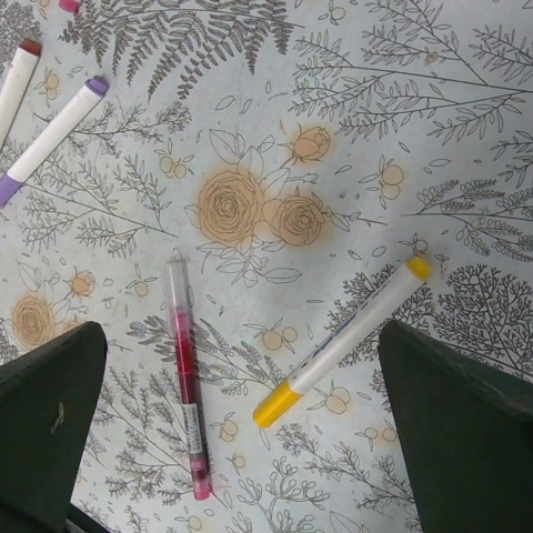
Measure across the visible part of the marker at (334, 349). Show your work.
Real size ≈ 12.3 cm
Endpoints: (258, 424), (425, 262)
Apparent size = √((425 - 258)² + (424 - 262)²) = 233 px
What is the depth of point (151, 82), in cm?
28.4
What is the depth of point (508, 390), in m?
0.088
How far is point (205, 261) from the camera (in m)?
0.279
